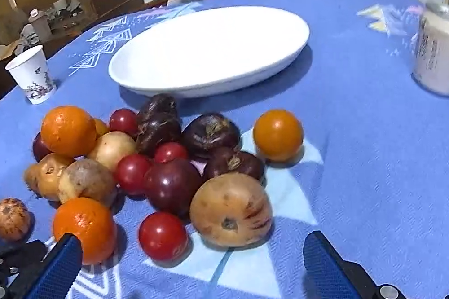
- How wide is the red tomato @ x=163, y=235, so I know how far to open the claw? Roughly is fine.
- 3cm
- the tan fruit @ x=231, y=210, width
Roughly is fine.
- 5cm
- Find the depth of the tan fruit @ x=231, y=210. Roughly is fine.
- 14cm
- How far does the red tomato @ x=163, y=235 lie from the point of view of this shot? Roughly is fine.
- 16cm
